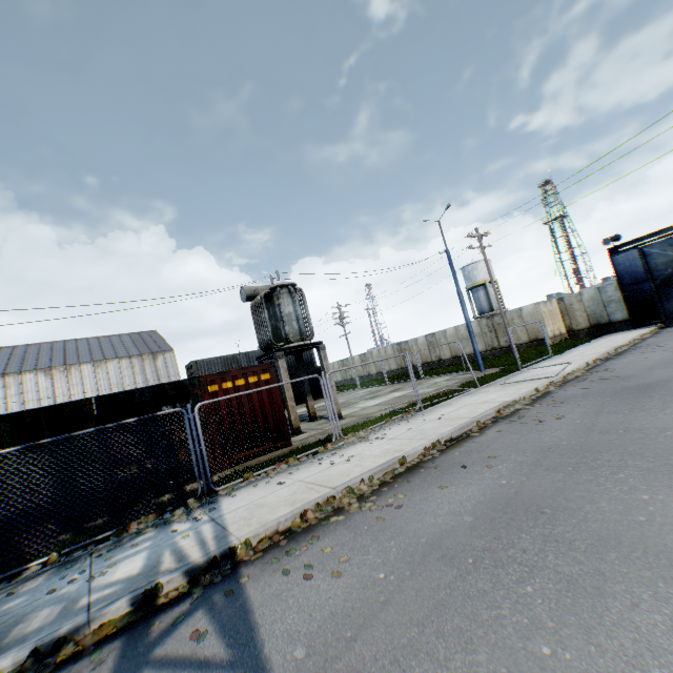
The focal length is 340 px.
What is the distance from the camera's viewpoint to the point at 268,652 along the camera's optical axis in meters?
3.05

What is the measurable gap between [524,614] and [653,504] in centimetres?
232

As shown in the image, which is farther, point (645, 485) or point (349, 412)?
point (349, 412)

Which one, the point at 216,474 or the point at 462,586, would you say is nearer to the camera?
the point at 462,586

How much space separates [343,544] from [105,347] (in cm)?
5816

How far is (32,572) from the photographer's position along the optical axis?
5.67 m

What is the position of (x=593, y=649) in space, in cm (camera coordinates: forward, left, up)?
(236, -180, -219)

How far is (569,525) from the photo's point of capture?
381 centimetres

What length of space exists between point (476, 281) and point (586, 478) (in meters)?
47.1

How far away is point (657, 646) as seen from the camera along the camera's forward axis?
2.27 meters

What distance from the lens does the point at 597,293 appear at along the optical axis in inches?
1001

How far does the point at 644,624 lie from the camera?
2451 mm

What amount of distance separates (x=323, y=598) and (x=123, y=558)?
3.91 meters

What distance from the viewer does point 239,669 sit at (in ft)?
9.67

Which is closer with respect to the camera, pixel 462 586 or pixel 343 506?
pixel 462 586

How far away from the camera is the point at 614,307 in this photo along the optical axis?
2475cm

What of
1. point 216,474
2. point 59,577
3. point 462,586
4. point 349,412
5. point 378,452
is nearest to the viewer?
point 462,586

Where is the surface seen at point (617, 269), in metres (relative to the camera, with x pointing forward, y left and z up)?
(24.31, -20.32, 4.82)

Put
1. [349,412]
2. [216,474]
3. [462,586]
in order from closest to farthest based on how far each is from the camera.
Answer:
[462,586] → [216,474] → [349,412]

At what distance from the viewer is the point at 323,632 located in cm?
313

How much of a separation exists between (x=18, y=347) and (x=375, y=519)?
212 feet

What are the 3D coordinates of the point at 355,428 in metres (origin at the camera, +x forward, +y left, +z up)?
(11.73, -0.68, -3.21)

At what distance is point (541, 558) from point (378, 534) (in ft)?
6.61
